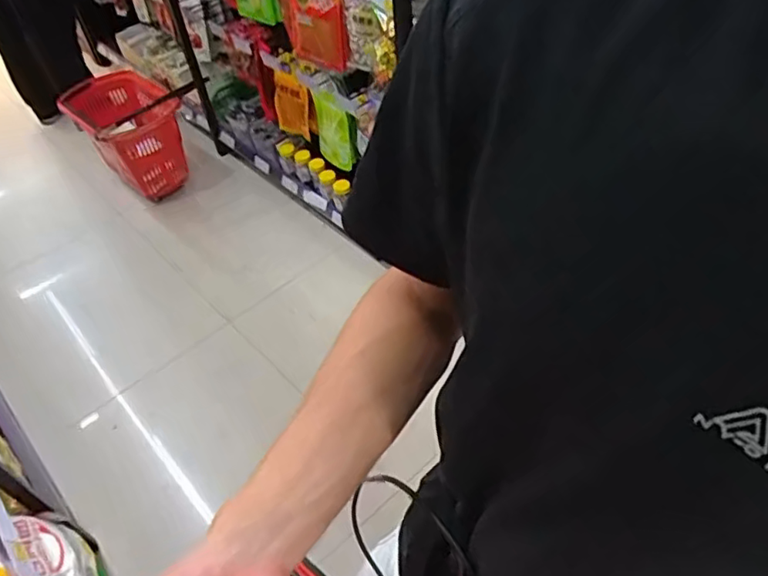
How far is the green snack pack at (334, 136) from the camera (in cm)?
183.8
